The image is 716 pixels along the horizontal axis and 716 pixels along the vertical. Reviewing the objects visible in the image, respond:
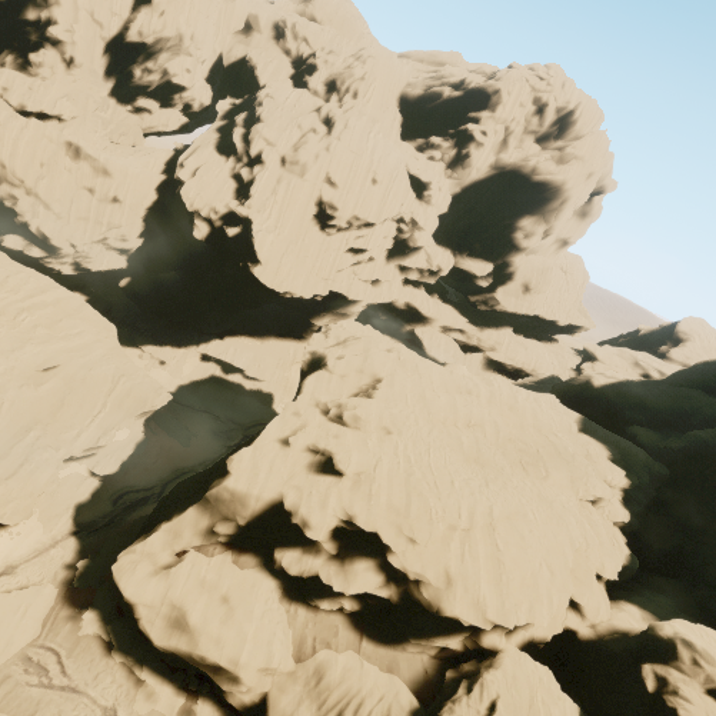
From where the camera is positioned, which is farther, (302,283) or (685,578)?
(302,283)

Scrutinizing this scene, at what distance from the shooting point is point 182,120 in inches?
2626

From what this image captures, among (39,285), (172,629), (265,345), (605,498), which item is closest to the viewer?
(172,629)

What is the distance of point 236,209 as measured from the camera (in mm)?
54182

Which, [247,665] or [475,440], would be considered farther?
[475,440]

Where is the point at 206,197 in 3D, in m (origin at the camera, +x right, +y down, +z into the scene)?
(-18.05, -18.91, 55.46)

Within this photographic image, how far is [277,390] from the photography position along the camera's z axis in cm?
6530

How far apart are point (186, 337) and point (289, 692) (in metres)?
48.7

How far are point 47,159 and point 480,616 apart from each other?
58.7 meters

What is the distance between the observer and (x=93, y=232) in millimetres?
55031

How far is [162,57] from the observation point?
186 ft

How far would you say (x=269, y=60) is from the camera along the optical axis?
2614 inches

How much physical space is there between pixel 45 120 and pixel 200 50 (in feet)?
70.4

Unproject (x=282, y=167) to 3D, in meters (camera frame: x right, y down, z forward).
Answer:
(-9.24, -23.01, 56.92)

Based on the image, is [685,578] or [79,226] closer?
[685,578]

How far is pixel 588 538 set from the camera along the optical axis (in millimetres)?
26639

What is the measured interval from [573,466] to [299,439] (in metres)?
19.1

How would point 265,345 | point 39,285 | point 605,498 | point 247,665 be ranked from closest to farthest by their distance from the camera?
1. point 247,665
2. point 605,498
3. point 39,285
4. point 265,345

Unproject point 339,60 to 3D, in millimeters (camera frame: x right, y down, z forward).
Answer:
(-2564, -40753, 65020)

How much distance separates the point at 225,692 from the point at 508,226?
7594 centimetres

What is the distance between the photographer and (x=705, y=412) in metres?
40.8

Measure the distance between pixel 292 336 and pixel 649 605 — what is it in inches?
2289

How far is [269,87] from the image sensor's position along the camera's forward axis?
62893mm
